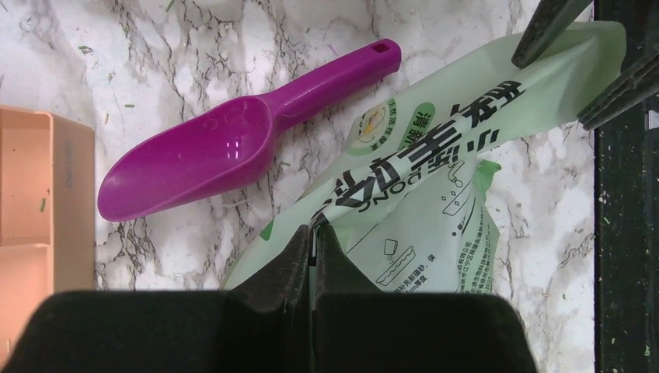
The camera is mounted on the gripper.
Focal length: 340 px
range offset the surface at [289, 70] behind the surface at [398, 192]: 13 centimeters
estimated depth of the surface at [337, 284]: 8 centimeters
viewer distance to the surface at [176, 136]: 23 centimeters
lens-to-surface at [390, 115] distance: 18 centimeters
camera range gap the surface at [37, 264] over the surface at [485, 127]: 9 centimeters
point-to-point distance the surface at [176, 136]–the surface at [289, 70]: 10 centimeters
